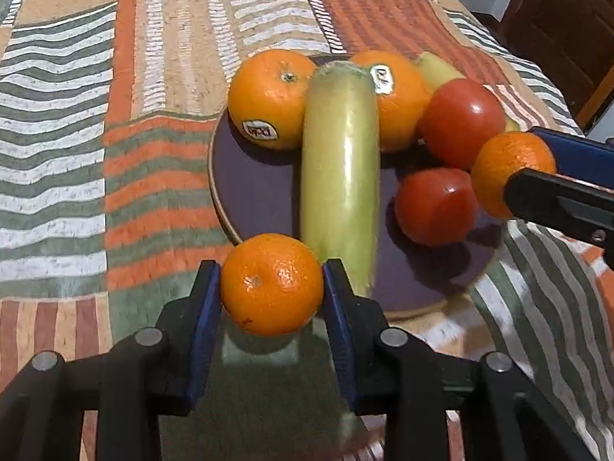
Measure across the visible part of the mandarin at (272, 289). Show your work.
Physical span ~ 3.3 cm
Opposite edges: (272, 233), (272, 336)
Span in pixels = 336 - 233 = 103 px
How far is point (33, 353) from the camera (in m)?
0.134
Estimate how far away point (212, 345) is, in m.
0.090
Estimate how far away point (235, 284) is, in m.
0.105
